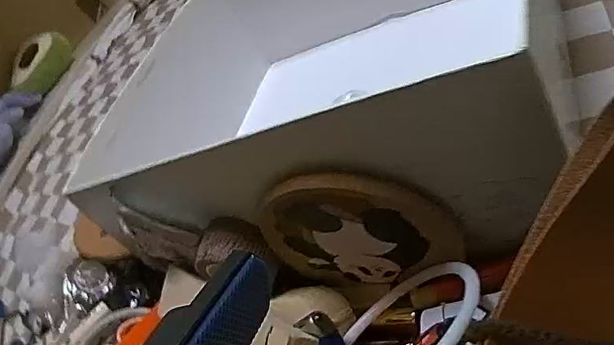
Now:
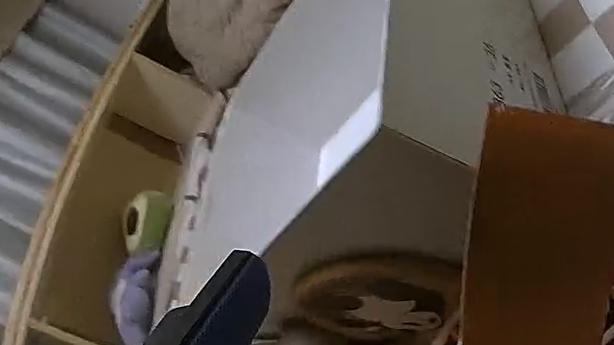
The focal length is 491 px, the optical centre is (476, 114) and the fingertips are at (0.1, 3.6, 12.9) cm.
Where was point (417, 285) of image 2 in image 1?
[414, 227]
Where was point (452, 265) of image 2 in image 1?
[454, 217]
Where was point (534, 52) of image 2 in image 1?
[560, 65]
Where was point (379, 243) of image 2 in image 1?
[395, 169]
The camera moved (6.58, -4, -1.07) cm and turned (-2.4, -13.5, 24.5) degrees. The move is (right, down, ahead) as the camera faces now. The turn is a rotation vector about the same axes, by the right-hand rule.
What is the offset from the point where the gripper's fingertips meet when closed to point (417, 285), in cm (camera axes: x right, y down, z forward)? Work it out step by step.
Match in image 1: (414, 227)
Lens distortion: small
Without the rotation = (414, 227) rotated by (2.4, 13.5, -24.5) degrees = (575, 198)
Shift in x = 575 − 417 = 158 px
Pixels from centre = 575 − 476 = 99 px
Depth = (focal length × move right − pixels from centre × move ahead) ÷ shift = (491 × 6.58 − 99 × (-1.07)) ÷ 158 = (3230.78 − (-105.93)) ÷ 158 = 3336.71 ÷ 158 = 21.1 cm
Right of the camera ≈ -2.7 cm
Down from the camera ≈ 7.8 cm
Offset = (right, down, depth) − fingertips = (-2.7, 7.8, 21.1) − (0.1, 3.6, 12.9) = (-2.8, 4.2, 8.2) cm
Between the fingers? no
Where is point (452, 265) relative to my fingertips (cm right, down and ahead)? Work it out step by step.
Match in image 1: (454, 217)
Lens distortion: small
Without the rotation = (454, 217) rotated by (2.4, 13.5, -24.5) degrees = (609, 174)
Shift in x = 609 − 452 = 157 px
Pixels from centre = 609 − 476 = 133 px
Depth = (focal length × move right − pixels from centre × move ahead) ÷ shift = (491 × 6.58 − 133 × (-1.07)) ÷ 157 = (3230.78 − (-142.31)) ÷ 157 = 3373.09 ÷ 157 = 21.5 cm
Right of the camera ≈ -1.1 cm
Down from the camera ≈ 6.9 cm
Offset = (right, down, depth) − fingertips = (-1.1, 6.9, 21.5) − (0.1, 3.6, 12.9) = (-1.2, 3.3, 8.6) cm
Between the fingers? no
